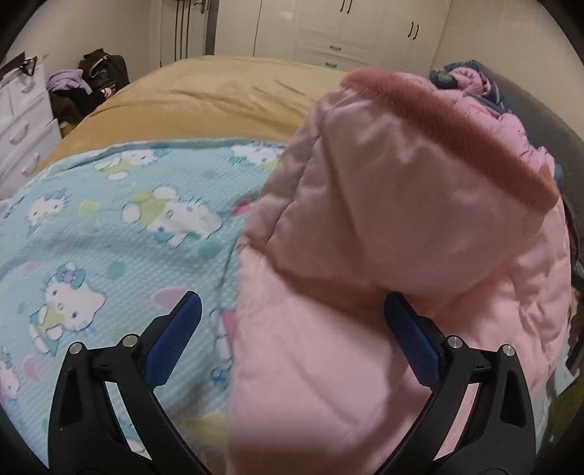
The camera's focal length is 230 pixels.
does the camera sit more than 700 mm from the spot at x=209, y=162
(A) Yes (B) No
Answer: (B)
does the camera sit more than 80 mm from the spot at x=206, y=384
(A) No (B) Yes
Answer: (B)
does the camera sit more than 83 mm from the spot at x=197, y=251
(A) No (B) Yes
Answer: (B)
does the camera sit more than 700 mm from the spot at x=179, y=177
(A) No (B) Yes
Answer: (A)
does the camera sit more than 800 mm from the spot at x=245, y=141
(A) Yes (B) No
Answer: (B)
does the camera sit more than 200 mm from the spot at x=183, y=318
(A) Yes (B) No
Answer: (B)
